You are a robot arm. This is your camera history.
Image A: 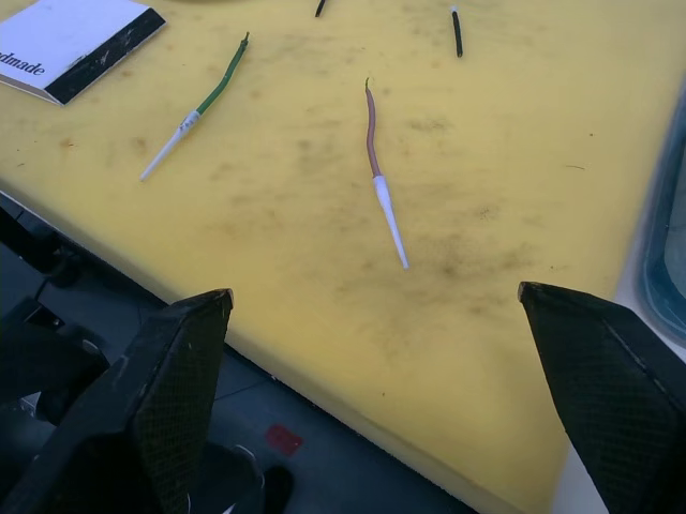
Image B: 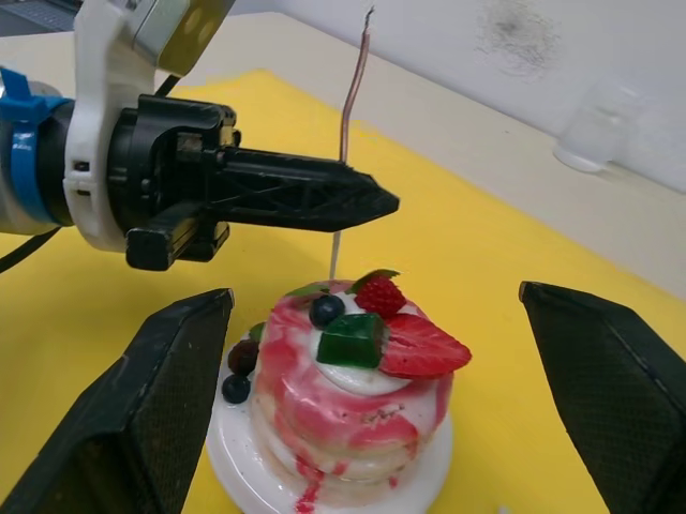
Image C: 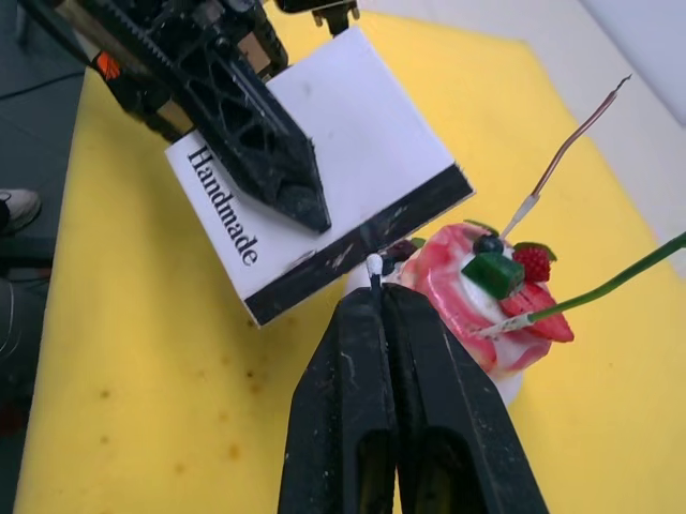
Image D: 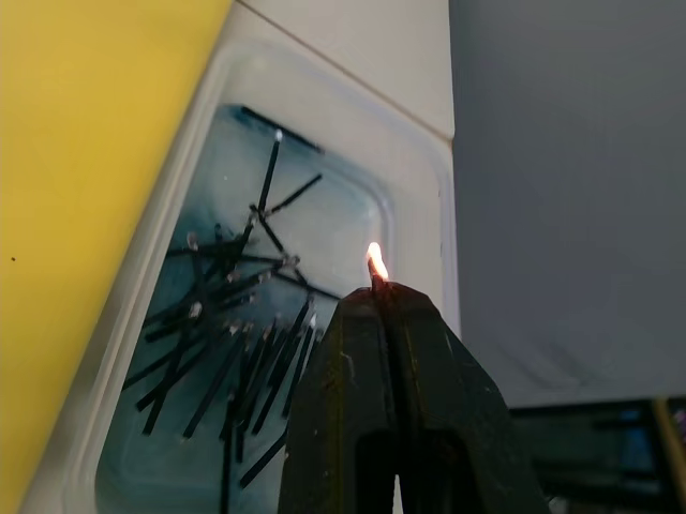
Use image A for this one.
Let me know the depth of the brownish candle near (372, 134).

19.6 cm

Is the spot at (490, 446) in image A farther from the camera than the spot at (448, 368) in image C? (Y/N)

Y

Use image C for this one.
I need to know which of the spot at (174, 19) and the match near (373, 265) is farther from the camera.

The spot at (174, 19)

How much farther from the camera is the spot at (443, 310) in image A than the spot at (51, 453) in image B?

9.9 cm

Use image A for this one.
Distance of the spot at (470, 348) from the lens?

14.4 cm

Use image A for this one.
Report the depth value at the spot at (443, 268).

16.0 cm

